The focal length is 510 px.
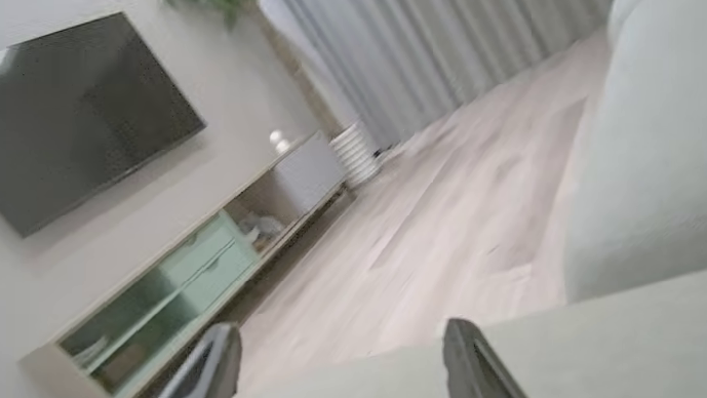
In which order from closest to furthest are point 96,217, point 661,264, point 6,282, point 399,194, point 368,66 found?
point 661,264 < point 6,282 < point 96,217 < point 399,194 < point 368,66

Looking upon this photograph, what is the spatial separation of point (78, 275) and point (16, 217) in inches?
12.88

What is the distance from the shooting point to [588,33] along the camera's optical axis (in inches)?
129.84

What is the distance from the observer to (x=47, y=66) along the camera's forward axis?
237.2 cm

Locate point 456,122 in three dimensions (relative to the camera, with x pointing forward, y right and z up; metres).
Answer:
(3.394, 0.650, 0.472)

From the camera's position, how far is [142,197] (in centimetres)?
250.4

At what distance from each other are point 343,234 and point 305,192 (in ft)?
1.300

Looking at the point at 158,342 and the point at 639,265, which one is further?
the point at 158,342

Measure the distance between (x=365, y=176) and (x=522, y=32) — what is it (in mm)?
1331

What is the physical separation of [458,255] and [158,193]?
168.3cm

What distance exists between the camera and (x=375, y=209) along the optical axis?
8.837 ft

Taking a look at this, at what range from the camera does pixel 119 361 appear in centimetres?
194.6

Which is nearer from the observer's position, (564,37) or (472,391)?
(472,391)

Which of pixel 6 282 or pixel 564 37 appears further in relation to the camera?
pixel 564 37

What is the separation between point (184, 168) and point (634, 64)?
2343mm

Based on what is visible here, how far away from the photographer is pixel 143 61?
2787 mm

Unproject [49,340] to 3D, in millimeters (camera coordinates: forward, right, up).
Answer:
(1755, -1124, -511)

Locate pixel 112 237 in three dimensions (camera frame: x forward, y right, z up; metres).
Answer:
(2.301, -1.116, -0.174)

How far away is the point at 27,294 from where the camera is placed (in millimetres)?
1937

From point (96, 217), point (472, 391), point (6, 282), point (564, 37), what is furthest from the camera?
point (564, 37)

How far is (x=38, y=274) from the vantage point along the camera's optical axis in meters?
2.005

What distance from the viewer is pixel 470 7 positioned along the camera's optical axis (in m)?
3.554

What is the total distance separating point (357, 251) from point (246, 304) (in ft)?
2.541
